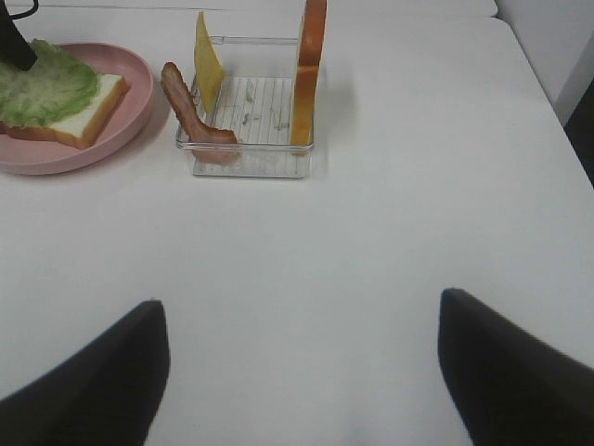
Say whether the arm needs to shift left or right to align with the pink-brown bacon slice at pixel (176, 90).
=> left
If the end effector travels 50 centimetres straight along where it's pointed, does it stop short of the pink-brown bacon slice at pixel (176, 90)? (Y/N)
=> N
